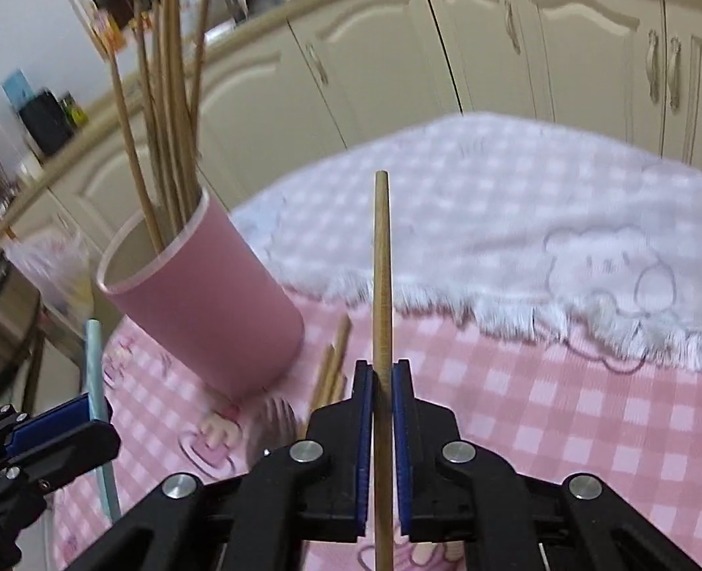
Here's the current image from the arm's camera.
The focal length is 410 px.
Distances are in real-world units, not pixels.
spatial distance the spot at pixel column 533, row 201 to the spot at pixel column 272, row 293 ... 7.1 inches
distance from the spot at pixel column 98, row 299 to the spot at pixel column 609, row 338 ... 57.0 inches
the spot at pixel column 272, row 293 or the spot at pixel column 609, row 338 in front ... the spot at pixel column 609, row 338
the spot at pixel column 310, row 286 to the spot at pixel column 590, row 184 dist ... 8.1 inches
